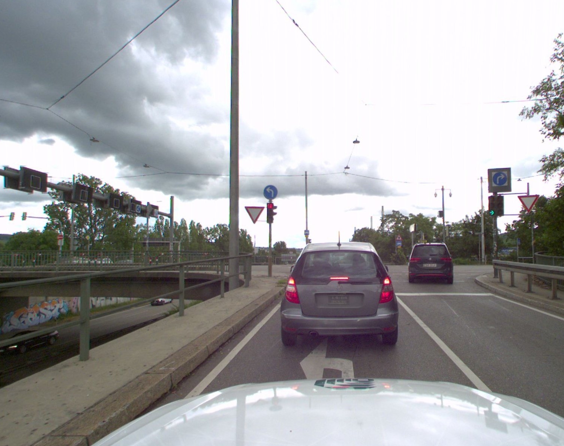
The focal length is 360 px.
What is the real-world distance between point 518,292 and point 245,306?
24.6 feet

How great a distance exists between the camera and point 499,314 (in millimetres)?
7020

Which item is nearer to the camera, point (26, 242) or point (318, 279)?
point (318, 279)

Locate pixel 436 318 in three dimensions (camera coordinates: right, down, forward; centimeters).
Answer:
(314, 190, 685)

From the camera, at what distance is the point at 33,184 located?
25150mm

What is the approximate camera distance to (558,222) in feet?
43.2

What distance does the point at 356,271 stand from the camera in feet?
16.8

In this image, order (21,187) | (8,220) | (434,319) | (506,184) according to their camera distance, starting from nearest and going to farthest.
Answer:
(434,319), (506,184), (21,187), (8,220)

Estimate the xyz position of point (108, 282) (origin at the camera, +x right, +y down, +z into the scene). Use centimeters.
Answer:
(-838, 295, 1959)

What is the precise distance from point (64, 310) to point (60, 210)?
123ft

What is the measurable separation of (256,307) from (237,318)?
3.93 feet

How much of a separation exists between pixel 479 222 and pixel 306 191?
24.0 m

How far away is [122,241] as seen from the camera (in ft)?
275

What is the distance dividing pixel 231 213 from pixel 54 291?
42.9ft

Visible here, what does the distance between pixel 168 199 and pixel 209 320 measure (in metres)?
39.3

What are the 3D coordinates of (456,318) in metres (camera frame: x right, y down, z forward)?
(3.58, 1.91, 6.87)

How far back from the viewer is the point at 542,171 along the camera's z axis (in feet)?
59.3

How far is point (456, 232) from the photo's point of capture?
177ft

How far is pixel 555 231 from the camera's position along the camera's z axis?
50.5 ft

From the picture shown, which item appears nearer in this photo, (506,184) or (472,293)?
(472,293)

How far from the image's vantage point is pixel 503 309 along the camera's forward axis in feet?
24.5

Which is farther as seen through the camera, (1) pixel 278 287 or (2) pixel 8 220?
(2) pixel 8 220

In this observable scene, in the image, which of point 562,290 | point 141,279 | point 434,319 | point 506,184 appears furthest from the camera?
point 141,279
